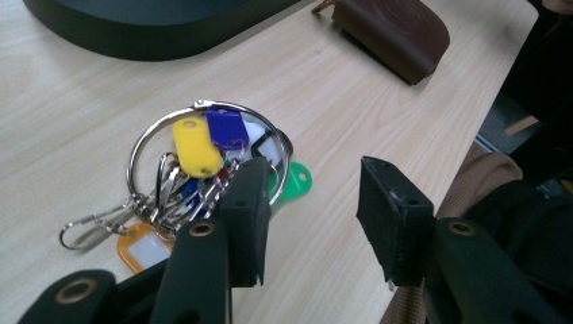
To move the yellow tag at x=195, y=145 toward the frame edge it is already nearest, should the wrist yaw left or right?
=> right
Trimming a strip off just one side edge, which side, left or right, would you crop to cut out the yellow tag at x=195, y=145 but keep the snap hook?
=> right
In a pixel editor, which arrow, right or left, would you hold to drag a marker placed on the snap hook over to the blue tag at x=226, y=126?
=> right
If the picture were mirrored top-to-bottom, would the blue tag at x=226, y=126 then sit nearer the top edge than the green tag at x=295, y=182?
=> no
